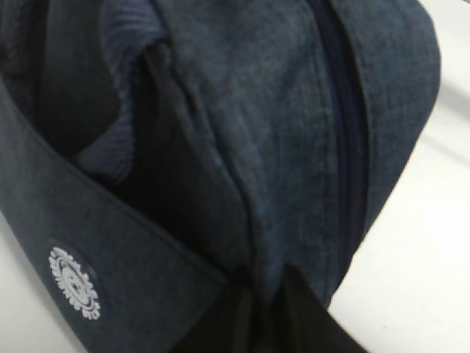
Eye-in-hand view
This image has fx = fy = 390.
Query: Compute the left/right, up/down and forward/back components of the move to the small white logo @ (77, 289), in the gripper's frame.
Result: left: 7.6 centimeters, down: 2.5 centimeters and forward: 3.7 centimeters
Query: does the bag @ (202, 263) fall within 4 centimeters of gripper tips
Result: yes
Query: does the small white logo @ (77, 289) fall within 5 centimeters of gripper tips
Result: no
